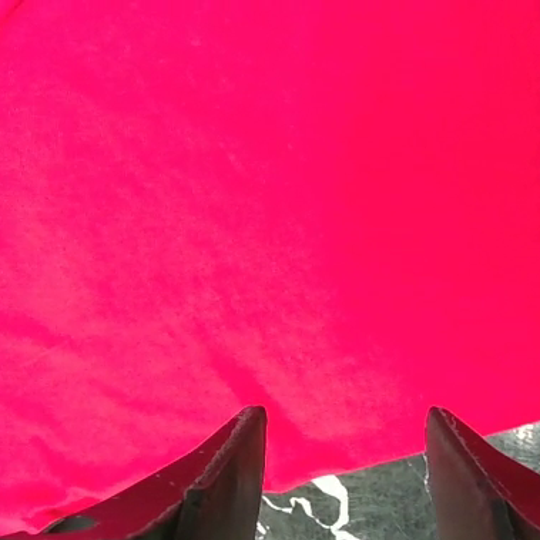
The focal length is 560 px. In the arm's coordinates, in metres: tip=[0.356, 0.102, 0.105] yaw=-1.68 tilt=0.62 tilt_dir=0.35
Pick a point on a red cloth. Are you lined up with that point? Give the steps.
Red cloth: at (355, 214)
Going straight down, the gripper lands at: (413, 326)
Offset right in the image: about -0.024 m
Offset up in the image: about 0.046 m
Image right, in the arm's axes = (cos(yaw), sin(yaw)) = (cos(-1.68), sin(-1.68)) = (-0.109, -0.994)
Image up, in the arm's axes = (-sin(yaw), cos(yaw)) = (0.994, -0.109)
Move = offset right * image right + offset up * image up = -0.024 * (-0.109, -0.994) + 0.046 * (0.994, -0.109) = (0.048, 0.019) m
Target = tip + move = (0.356, 0.102) + (0.048, 0.019) = (0.404, 0.121) m
Distance to move = sqrt(0.048^2 + 0.019^2) = 0.052 m
Lined up (within 0.02 m)? 0.052 >= 0.02, so no
